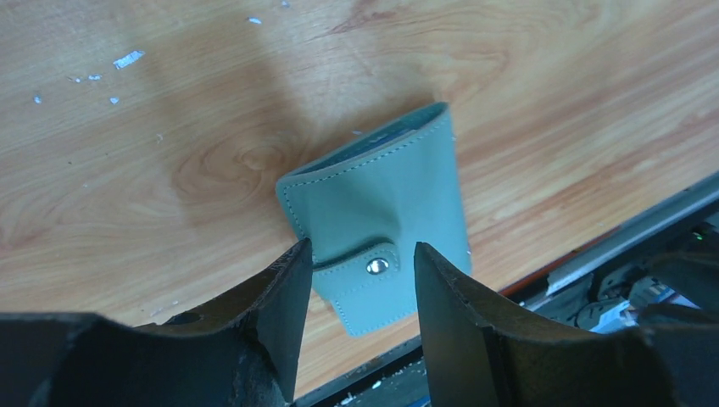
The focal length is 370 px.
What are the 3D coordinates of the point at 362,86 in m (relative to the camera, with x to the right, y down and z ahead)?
(-0.001, -0.045, 0.138)

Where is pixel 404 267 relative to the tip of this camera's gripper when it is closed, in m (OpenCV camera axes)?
(0.020, 0.011, 0.022)

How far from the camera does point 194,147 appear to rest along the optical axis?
0.412 ft

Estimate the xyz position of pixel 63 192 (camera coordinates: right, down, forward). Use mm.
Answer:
(-98, -5, 117)

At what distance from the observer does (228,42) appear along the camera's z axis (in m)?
0.113

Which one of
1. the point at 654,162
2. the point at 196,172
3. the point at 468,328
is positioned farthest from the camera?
the point at 654,162

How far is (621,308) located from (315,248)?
1.155ft

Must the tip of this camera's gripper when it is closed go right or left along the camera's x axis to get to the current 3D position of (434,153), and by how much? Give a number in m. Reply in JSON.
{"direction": "right", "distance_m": 0.029}

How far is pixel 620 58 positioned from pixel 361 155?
0.496 ft

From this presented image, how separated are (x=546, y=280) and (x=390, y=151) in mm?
225

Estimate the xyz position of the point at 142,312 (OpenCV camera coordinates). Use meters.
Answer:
(-0.094, 0.044, 0.153)

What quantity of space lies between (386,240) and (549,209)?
0.132m

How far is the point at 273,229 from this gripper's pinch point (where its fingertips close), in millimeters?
40

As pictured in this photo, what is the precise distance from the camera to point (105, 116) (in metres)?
0.110

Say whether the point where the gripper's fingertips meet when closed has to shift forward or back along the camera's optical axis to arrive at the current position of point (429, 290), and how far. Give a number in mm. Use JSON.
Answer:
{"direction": "back", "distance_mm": 33}

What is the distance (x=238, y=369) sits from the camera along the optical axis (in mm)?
62

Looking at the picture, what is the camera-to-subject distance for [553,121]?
0.190 meters

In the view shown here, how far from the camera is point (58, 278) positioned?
13.1 cm

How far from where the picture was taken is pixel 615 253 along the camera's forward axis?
303 mm

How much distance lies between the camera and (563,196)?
230mm

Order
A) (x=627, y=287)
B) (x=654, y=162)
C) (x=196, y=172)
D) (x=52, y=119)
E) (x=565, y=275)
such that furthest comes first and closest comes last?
(x=627, y=287) > (x=565, y=275) > (x=654, y=162) > (x=196, y=172) > (x=52, y=119)

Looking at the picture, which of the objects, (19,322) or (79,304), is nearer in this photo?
(19,322)

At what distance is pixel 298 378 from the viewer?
223 millimetres

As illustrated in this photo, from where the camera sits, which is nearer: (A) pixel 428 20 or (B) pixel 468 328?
(B) pixel 468 328

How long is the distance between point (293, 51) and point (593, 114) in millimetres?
168

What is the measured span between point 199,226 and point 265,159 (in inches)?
1.47

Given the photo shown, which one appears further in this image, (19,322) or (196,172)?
(196,172)
